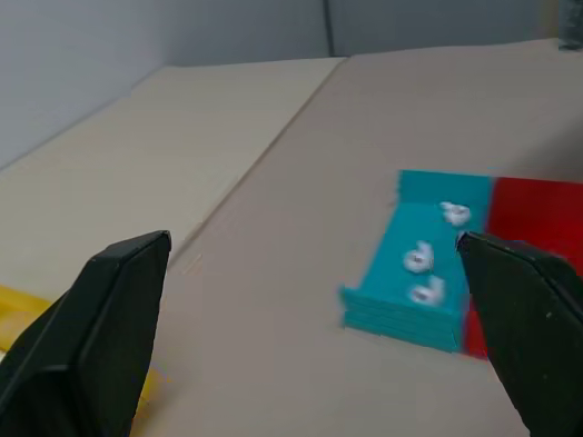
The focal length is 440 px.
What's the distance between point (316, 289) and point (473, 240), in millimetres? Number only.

211

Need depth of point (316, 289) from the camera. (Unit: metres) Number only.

0.302

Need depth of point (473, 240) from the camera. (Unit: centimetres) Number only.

9.7

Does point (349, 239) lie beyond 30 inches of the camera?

No.

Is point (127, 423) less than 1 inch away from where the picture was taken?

No.

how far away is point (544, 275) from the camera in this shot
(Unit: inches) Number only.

2.9

